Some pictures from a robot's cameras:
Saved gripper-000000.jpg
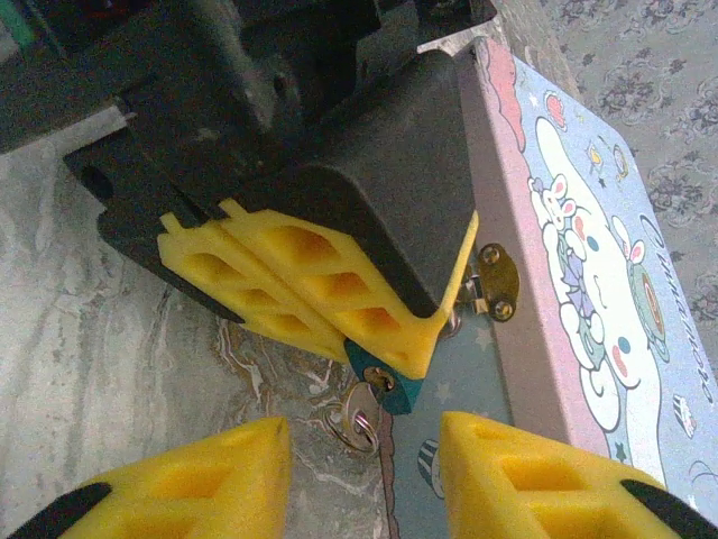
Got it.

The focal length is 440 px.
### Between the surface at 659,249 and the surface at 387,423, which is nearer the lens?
the surface at 387,423

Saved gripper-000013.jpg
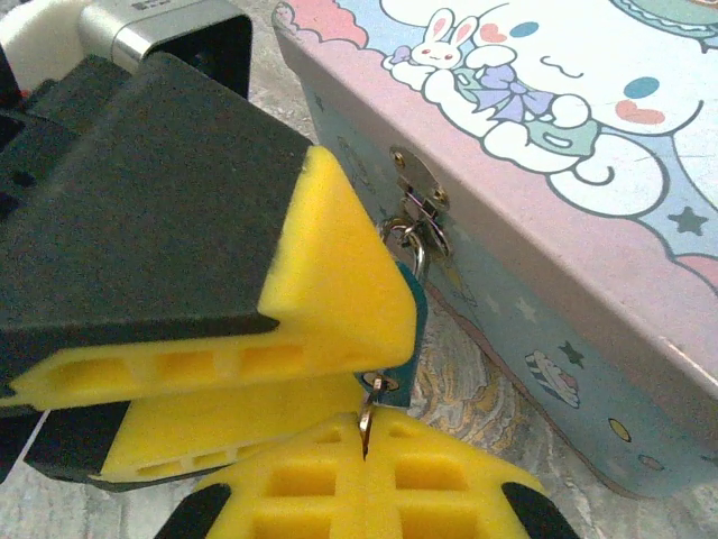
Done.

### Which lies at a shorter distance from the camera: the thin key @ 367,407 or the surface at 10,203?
the surface at 10,203

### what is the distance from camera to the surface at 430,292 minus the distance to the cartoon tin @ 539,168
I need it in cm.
7.2cm

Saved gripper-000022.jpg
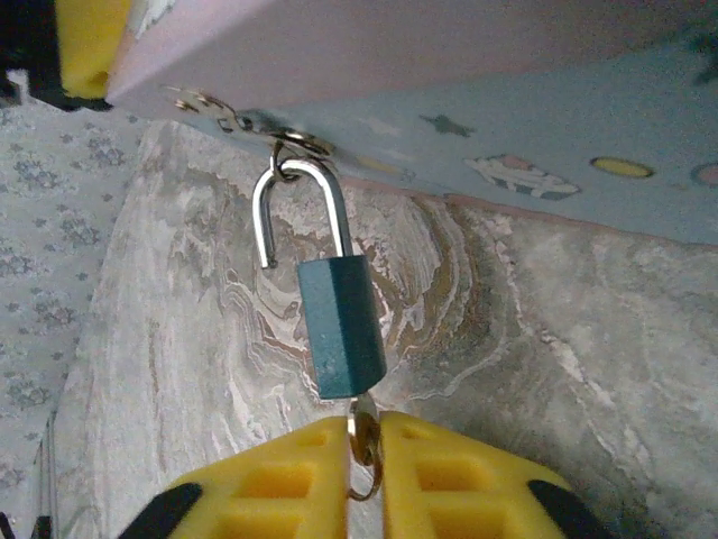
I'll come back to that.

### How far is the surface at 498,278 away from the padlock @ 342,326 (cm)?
3.9cm

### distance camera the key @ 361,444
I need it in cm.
8.4cm

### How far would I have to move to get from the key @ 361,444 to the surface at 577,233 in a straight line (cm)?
5.9cm

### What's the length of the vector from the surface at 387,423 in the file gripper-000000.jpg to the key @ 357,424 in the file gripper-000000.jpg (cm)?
1.1cm

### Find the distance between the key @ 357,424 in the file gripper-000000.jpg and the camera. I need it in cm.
15.5cm

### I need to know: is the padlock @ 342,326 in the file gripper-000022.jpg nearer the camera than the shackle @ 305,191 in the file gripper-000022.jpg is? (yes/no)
yes

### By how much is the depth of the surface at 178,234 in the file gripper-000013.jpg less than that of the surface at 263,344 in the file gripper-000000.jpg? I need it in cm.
8.6cm

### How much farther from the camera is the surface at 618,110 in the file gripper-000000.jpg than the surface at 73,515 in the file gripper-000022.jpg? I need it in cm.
10.6cm

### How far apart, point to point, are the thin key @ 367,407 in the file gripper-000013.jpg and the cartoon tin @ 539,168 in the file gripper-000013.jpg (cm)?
5.9cm

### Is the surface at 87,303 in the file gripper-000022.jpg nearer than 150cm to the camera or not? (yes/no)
yes

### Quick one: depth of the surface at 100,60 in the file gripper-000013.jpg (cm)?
7.8cm

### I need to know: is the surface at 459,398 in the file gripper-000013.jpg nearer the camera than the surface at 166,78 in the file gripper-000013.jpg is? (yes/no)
no

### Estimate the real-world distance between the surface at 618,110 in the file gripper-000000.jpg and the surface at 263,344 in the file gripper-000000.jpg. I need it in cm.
48.3cm

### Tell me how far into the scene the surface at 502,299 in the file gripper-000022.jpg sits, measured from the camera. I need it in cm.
9.6cm

